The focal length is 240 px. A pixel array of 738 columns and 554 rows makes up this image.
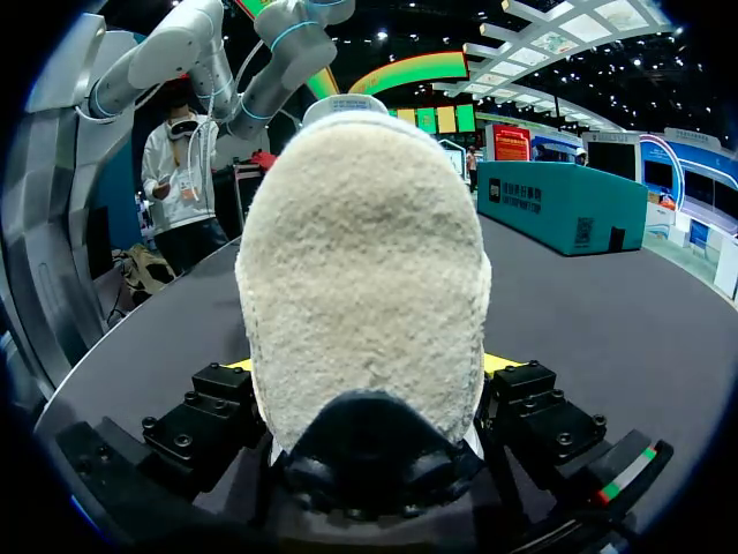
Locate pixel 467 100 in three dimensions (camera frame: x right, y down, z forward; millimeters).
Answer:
(2938, -5050, 5808)

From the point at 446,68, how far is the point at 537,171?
7.757 metres

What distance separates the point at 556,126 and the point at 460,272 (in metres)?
9.678

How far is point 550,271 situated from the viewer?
0.246m

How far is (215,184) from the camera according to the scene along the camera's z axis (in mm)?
1671

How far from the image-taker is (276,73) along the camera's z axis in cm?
30.7

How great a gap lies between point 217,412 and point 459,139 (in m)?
7.606

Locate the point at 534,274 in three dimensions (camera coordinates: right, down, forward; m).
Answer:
(0.196, 0.009, 0.247)

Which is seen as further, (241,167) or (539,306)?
(241,167)

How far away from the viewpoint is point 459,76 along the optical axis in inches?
206.05

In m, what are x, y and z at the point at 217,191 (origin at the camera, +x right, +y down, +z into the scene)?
(-1.299, -0.635, 1.696)

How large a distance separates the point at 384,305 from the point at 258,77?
0.497 meters

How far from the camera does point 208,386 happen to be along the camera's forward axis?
0.062 metres

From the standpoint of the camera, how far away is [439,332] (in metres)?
0.054

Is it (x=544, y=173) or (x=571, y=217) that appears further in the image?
(x=544, y=173)

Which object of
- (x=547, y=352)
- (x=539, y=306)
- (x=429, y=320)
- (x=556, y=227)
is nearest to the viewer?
(x=429, y=320)

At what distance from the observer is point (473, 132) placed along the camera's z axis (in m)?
6.027

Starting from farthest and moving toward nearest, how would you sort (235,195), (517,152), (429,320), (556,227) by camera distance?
(517,152)
(235,195)
(556,227)
(429,320)

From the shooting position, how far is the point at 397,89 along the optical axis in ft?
19.369

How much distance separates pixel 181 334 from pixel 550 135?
883.1 cm

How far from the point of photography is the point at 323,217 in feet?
0.176

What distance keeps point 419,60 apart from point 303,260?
8033 mm

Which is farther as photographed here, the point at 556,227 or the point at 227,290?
the point at 556,227
